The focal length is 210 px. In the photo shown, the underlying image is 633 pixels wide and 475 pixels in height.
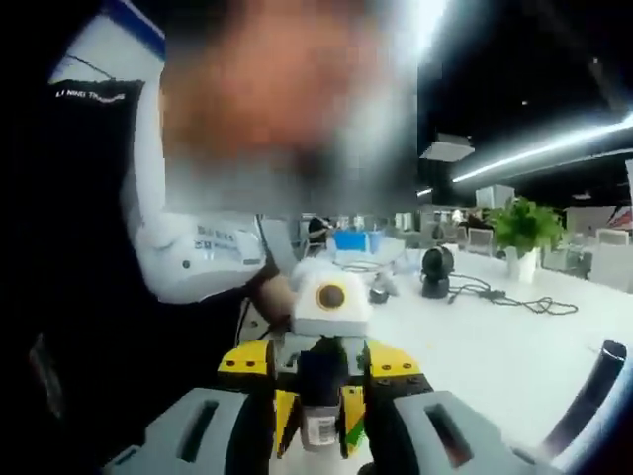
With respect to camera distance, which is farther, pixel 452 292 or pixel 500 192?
pixel 500 192

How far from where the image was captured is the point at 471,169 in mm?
3620

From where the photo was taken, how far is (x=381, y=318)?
45.0cm

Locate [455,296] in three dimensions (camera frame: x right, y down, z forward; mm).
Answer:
(388, 159, 531)

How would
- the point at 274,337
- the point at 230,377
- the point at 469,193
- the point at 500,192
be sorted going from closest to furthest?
the point at 230,377, the point at 274,337, the point at 500,192, the point at 469,193

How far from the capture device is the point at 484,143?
2631 mm

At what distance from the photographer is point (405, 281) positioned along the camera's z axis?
731mm

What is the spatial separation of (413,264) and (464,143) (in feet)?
10.725

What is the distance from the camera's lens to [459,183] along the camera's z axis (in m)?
4.196

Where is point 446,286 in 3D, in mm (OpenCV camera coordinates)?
(360, 129, 546)

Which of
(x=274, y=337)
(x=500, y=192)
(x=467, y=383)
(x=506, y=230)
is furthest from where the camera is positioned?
(x=500, y=192)

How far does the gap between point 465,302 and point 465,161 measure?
4.395 metres

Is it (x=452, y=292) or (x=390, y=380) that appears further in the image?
(x=452, y=292)

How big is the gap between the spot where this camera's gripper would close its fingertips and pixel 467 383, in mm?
236

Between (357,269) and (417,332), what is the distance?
24.50 inches

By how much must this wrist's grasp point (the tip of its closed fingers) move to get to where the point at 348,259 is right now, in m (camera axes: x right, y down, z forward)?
(0.117, 0.039, 1.082)

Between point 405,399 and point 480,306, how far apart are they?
553 mm

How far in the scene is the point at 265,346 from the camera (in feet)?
0.304

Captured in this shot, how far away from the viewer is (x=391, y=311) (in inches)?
19.05

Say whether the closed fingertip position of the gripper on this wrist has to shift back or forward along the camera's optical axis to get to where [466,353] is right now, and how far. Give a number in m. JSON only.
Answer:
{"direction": "forward", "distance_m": 0.132}

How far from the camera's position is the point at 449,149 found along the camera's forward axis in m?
3.032

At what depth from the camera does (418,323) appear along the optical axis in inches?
15.90

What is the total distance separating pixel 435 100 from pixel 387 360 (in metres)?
3.159

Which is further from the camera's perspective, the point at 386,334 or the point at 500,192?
the point at 500,192

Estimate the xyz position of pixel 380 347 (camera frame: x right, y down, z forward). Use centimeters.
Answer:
(2.7, 5.2, 9.2)

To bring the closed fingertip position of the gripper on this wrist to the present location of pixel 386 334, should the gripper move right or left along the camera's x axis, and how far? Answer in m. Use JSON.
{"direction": "right", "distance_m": 0.105}
